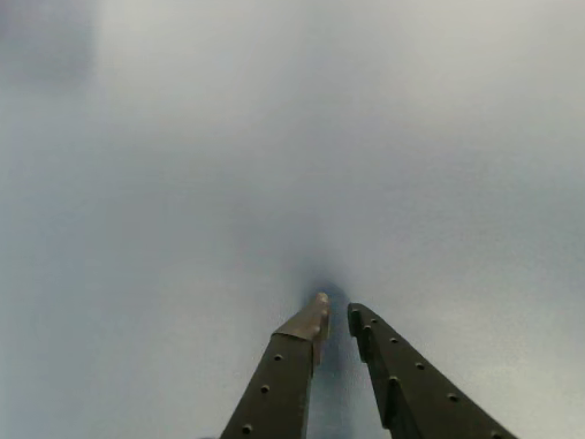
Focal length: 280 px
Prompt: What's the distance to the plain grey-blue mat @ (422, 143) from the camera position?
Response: 12.8 centimetres

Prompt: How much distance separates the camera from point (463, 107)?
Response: 12.8 centimetres

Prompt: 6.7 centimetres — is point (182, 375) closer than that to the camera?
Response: Nope

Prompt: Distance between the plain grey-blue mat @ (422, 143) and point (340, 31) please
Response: 6.8 centimetres

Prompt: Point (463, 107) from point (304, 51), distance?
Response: 7.9 centimetres

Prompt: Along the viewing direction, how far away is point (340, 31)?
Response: 13.9 centimetres

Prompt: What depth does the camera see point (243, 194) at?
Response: 13.4 centimetres

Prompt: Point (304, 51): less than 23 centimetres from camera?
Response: Yep

